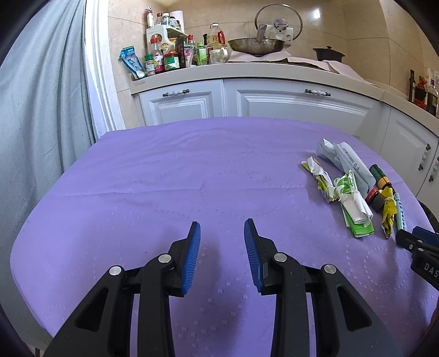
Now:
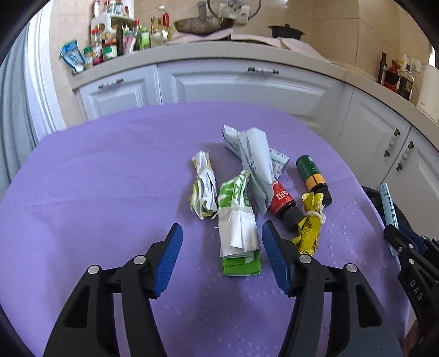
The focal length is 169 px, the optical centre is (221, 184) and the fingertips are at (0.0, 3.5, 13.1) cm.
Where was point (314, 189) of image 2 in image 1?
[383, 187]
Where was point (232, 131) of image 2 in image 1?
[328, 143]
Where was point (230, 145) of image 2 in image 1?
[327, 153]
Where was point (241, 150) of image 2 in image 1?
[341, 156]
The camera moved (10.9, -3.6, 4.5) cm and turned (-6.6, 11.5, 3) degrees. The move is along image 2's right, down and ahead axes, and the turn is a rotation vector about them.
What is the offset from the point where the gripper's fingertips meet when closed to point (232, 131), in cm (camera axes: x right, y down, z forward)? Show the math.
Same point in image 1: (328, 143)
Lens distortion: too large to triangulate
Estimated depth ≈ 20.5 cm
Right of the camera ≈ 1.3 cm
Down from the camera ≈ -6.7 cm
From the fingertips = (right, down, depth) - fingertips = (1.3, -6.7, 20.5) - (0.0, 3.5, 13.1) = (1.3, -10.2, 7.4) cm
Between the fingers? no
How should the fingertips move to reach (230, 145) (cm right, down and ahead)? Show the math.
Same point in image 1: (327, 153)
Lens distortion: too large to triangulate
Estimated depth ≈ 21.8 cm
Right of the camera ≈ 1.1 cm
Down from the camera ≈ -5.2 cm
From the fingertips = (right, down, depth) - fingertips = (1.1, -5.2, 21.8) - (0.0, 3.5, 13.1) = (1.1, -8.7, 8.7) cm
Between the fingers? no
